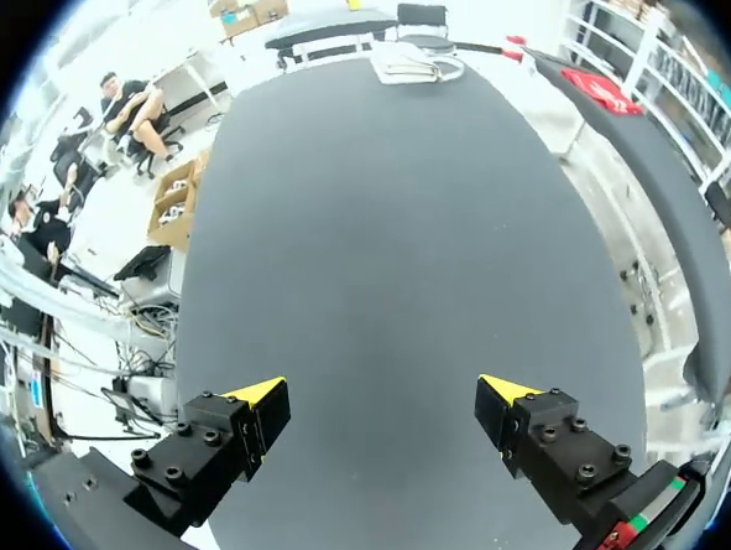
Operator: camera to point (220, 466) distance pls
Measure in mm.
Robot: 50 mm
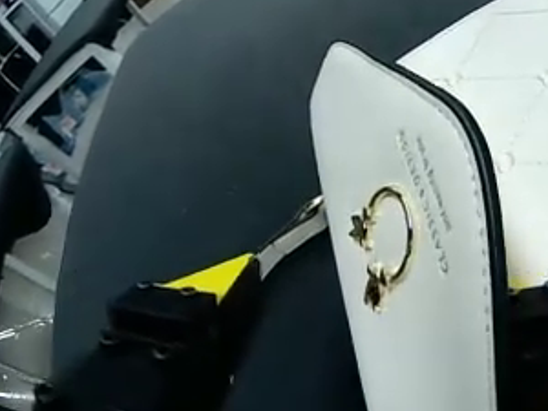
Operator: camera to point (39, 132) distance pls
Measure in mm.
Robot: 1494 mm
